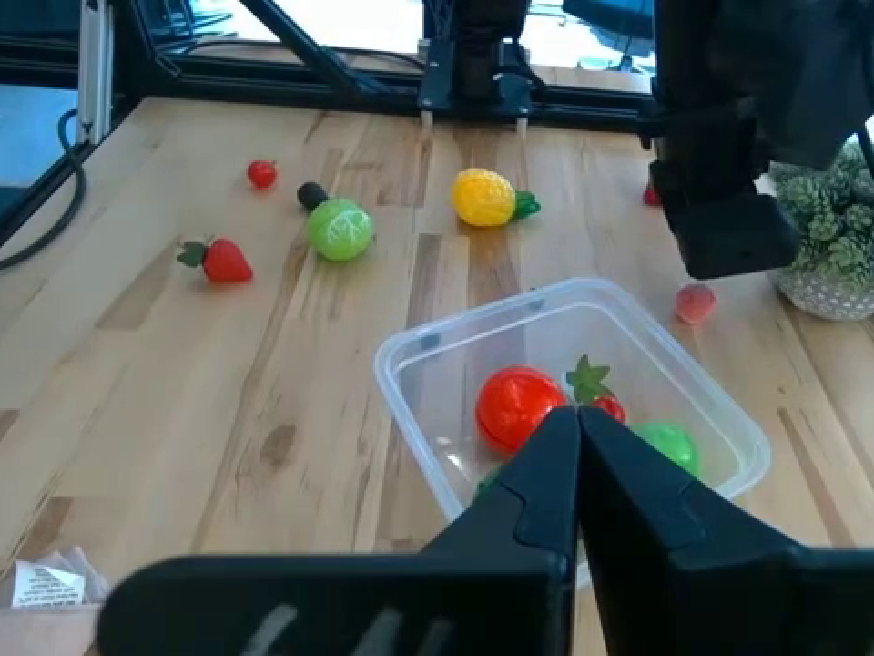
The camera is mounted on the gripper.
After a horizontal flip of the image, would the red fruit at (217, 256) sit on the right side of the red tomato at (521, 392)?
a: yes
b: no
a
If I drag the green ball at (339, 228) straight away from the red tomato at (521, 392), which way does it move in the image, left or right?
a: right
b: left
b
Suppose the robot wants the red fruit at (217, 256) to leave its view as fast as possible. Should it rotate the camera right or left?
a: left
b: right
b
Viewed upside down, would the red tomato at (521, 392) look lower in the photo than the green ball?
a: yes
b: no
b
